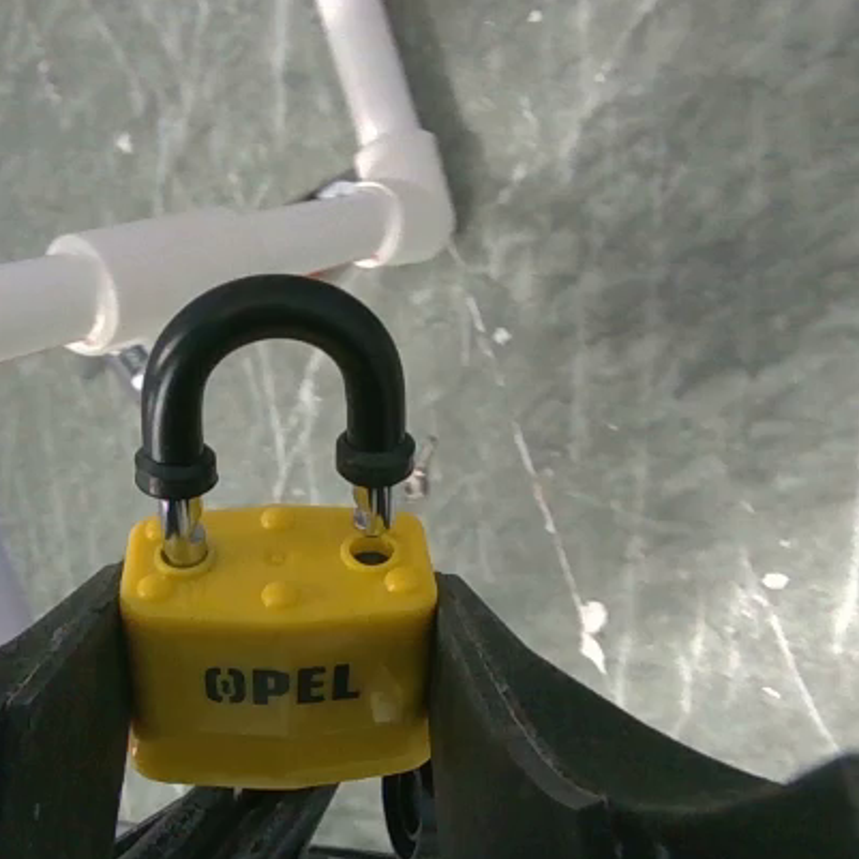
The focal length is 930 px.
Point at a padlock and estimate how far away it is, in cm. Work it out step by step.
Position in the image: (279, 596)
Edges: (131, 533), (425, 533)
Size in the image = 425 − 131 = 294 px
True size ≈ 4.3 cm
Distance = focal length × true size ÷ size in the image = 930 × 4.3 ÷ 294 = 13.6 cm
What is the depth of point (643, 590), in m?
0.380
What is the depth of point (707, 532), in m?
0.354
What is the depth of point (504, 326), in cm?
39.0
